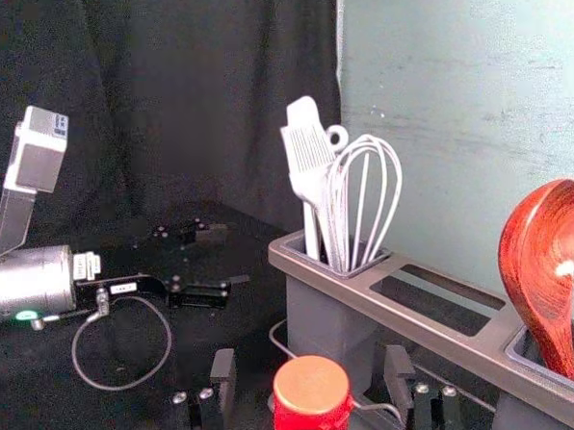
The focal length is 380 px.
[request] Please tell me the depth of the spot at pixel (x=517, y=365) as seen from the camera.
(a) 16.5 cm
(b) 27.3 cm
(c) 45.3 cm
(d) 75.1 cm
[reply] (a)
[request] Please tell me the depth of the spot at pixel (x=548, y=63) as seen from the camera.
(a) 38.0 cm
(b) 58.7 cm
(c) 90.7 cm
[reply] (b)
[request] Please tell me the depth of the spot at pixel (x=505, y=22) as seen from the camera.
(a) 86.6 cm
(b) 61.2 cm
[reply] (b)
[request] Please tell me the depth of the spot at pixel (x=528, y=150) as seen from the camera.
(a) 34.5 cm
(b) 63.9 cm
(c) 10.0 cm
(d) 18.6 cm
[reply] (b)
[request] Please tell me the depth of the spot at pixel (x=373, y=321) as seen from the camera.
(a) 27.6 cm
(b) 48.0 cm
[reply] (a)
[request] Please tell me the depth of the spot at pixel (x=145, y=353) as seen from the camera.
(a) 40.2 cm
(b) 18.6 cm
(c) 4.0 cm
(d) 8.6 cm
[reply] (a)
